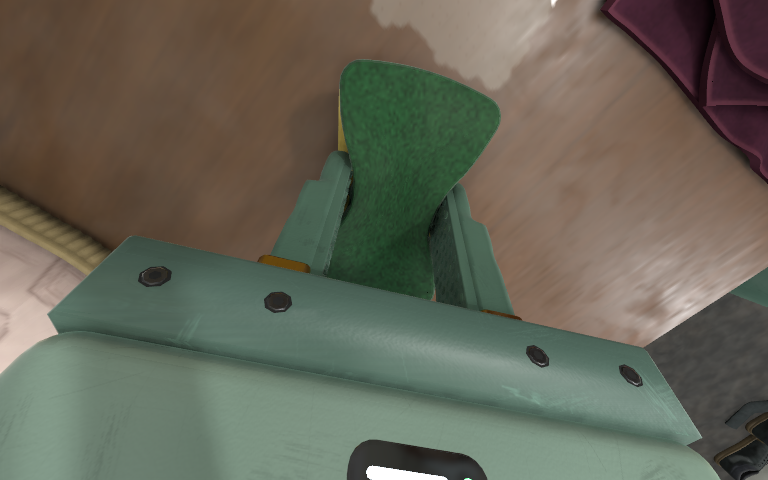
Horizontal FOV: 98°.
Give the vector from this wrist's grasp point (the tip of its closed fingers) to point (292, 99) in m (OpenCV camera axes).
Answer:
(-0.053, -0.051, 0.029)

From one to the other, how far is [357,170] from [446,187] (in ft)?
0.116

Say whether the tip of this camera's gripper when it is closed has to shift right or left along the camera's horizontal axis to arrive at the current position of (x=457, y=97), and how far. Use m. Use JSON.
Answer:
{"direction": "right", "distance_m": 0.023}

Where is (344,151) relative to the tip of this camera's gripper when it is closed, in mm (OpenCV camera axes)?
(-21, -13, -11)

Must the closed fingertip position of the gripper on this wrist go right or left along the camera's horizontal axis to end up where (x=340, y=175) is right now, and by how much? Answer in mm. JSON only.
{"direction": "left", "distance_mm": 21}

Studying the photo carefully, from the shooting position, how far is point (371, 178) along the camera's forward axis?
0.132 metres

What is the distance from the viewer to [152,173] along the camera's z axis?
0.195m

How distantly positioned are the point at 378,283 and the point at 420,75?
88 millimetres

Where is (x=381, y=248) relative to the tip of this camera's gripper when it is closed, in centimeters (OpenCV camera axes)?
(-0.5, 2.8, -0.3)

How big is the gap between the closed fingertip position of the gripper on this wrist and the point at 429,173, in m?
0.023

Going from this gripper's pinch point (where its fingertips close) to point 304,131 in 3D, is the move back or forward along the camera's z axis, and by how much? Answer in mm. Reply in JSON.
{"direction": "forward", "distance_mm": 36}

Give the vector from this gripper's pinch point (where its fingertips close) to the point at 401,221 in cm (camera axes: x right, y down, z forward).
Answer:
(0.3, 1.6, -0.9)

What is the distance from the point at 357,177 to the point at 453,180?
3.8 cm

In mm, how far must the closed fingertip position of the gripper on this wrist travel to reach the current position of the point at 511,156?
84

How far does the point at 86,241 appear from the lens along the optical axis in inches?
8.06

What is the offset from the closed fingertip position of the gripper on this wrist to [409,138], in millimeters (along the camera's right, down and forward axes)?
(5, -15, -22)

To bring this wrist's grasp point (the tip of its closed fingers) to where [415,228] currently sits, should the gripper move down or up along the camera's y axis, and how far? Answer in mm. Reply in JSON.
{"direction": "down", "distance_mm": 19}

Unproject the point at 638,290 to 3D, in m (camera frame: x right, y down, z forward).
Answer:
(0.174, 0.035, 0.230)

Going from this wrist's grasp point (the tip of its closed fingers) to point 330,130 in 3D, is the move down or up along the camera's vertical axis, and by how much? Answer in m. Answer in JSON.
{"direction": "up", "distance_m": 0.036}

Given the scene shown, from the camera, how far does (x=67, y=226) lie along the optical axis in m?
0.203
